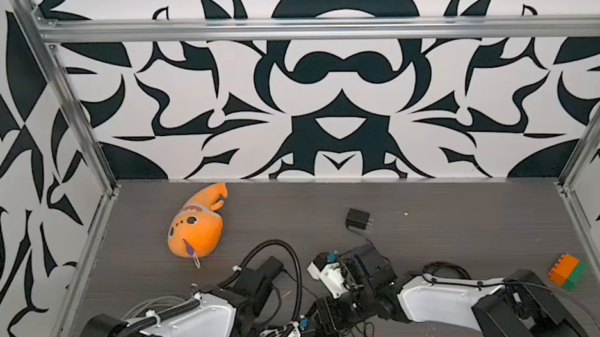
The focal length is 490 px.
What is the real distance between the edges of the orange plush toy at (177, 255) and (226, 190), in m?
0.215
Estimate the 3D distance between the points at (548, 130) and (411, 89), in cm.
35.6
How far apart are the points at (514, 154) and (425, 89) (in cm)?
31.6
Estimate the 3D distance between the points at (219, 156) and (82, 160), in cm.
32.8
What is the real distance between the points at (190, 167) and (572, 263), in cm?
93.9
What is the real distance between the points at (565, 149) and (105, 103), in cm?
111.5
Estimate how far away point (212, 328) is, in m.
0.639
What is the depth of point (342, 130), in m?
1.174
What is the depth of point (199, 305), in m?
0.629
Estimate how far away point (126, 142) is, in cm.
119.3
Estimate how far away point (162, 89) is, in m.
1.085
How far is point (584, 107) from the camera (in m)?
1.134
